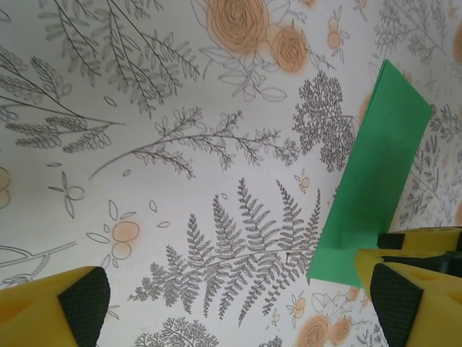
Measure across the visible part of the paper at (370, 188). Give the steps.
Physical size ≈ 19.2 cm
Edges: (337, 282), (409, 83)
Apparent size = √((409 - 337)² + (282 - 83)²) = 212 px
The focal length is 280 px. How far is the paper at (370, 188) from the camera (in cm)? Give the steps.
Distance = focal length · physical size / apparent size = 280 · 19.2 / 212 = 25.4 cm
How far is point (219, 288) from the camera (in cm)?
17.8
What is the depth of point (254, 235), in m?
0.186
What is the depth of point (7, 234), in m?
0.114
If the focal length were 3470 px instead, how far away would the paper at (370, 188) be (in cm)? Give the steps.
Distance = focal length · physical size / apparent size = 3470 · 19.2 / 212 = 314.3 cm
